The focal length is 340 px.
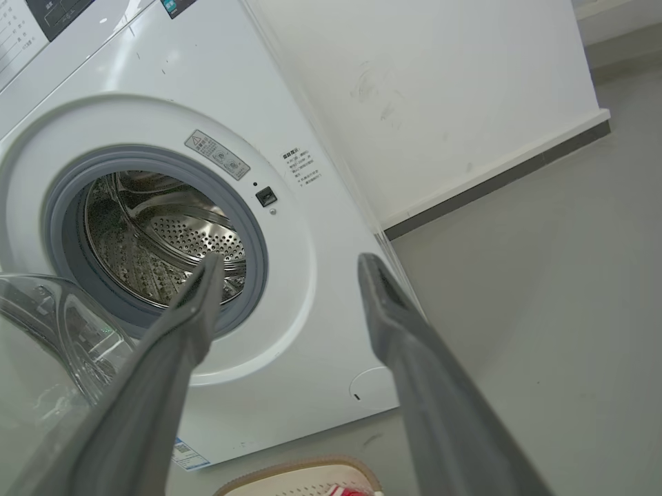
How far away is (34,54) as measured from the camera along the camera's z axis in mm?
333

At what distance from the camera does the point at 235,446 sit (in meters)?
0.688

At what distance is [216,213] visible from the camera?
33.14 inches

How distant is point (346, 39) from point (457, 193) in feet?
1.744

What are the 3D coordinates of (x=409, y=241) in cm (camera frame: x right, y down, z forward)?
(23.8, -2.1, 110.0)

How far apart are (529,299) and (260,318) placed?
54.4 cm

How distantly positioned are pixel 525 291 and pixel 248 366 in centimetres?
58.0

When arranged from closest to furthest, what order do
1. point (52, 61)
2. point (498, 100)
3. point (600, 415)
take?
point (52, 61), point (600, 415), point (498, 100)

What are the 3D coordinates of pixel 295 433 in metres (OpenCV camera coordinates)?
(-0.072, 0.368, 0.672)

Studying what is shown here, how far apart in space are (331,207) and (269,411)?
0.425m

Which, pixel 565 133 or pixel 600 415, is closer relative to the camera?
pixel 600 415

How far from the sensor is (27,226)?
450mm

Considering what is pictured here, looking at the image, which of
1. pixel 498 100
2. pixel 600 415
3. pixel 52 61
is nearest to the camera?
pixel 52 61

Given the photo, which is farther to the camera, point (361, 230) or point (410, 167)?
point (410, 167)

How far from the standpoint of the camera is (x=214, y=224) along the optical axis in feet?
2.825

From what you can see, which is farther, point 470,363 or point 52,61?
point 470,363

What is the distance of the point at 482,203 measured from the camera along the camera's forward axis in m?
1.069

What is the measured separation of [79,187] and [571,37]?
1.141 m

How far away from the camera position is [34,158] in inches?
15.65

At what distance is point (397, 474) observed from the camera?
579 millimetres

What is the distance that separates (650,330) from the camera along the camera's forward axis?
1.908 feet

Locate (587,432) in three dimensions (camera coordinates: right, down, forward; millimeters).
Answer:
(357, 260, 514)

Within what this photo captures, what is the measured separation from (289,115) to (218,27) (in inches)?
4.46
